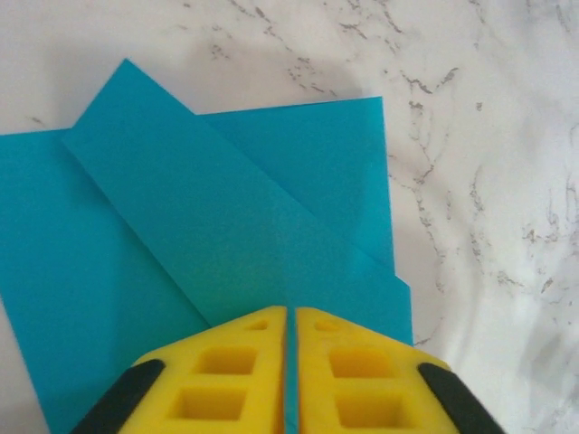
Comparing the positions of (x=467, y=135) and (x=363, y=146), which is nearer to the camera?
(x=363, y=146)

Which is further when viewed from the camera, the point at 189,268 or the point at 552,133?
the point at 552,133

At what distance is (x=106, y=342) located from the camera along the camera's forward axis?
0.07m

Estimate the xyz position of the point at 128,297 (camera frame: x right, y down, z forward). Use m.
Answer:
(-0.031, 0.016, 0.069)

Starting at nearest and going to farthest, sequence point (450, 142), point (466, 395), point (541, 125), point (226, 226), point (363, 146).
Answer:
1. point (466, 395)
2. point (226, 226)
3. point (363, 146)
4. point (450, 142)
5. point (541, 125)

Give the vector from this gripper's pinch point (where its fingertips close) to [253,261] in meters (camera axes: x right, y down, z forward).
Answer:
(-0.009, -0.019, -0.012)

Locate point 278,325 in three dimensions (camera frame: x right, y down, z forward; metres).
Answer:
(-0.002, 0.024, 0.078)

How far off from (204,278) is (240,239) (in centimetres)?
1.2

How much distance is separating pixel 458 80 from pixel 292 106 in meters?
0.07

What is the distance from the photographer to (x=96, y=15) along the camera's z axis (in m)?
0.06

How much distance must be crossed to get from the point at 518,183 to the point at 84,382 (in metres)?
0.18

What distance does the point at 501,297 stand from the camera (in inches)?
6.70

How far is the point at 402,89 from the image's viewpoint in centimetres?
11.1

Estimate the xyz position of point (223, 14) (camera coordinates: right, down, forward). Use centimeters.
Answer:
(-1.4, -4.3, 7.6)

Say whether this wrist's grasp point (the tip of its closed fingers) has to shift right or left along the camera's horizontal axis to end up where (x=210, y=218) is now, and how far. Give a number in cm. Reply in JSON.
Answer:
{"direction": "left", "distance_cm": 1.7}

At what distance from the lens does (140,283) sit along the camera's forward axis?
0.07 metres

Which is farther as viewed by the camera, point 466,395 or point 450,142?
point 450,142

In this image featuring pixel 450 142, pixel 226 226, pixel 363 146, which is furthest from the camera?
pixel 450 142

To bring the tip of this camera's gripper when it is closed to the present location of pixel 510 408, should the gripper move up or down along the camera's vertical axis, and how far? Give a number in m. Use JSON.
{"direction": "down", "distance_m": 0.078}

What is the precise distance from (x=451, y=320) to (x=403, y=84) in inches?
3.82

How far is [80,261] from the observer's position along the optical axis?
6.4cm

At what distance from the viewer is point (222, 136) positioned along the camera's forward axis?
0.242ft

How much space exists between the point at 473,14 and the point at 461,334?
127 millimetres

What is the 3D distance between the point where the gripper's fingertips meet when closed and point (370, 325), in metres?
0.03

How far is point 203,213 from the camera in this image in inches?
2.90

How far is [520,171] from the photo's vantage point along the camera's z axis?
0.539 ft

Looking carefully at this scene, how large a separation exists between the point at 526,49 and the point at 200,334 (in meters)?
0.17
